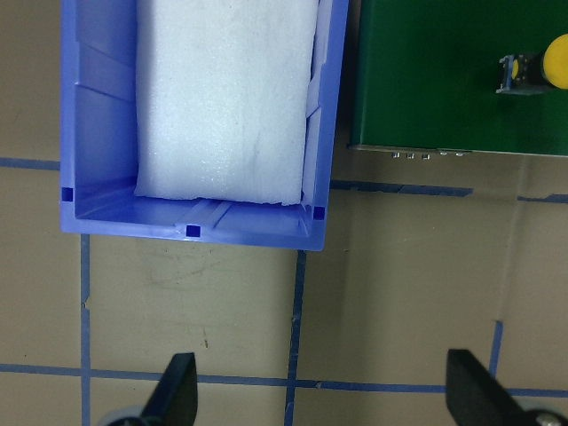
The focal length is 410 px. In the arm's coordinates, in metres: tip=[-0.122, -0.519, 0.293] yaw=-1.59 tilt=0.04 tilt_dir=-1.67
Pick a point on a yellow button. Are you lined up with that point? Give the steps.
Yellow button: at (555, 62)
Where the gripper would land: (289, 235)
Gap right in the image: about 0.190 m
Gap up in the image: about 0.146 m
Image right, in the arm's axes = (cos(yaw), sin(yaw)) = (cos(-1.59), sin(-1.59)) = (-0.019, -1.000)
Image up, in the arm's axes = (-sin(yaw), cos(yaw)) = (1.000, -0.019)
Move = gap right * image right + gap up * image up = 0.190 * (-0.019, -1.000) + 0.146 * (1.000, -0.019) = (0.142, -0.193) m
New position = tip + move = (-0.122, -0.519) + (0.142, -0.193) = (0.020, -0.712) m
Distance to move = sqrt(0.142^2 + (-0.193)^2) = 0.240 m
Lined up (within 0.02 m)? 0.240 >= 0.02, so no
